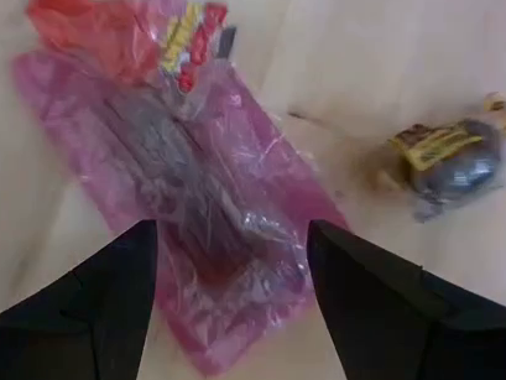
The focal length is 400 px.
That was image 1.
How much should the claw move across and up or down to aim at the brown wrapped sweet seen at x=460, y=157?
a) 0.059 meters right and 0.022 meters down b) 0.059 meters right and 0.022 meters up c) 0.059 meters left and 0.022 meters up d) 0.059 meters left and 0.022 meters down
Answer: b
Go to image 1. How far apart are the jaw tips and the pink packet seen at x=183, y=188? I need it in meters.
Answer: 0.025 meters.
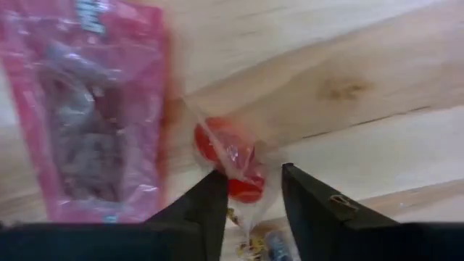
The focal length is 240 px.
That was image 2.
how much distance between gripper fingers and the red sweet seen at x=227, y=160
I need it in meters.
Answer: 0.018 meters.
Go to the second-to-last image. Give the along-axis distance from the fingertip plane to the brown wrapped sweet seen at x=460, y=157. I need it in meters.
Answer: 0.008 meters.
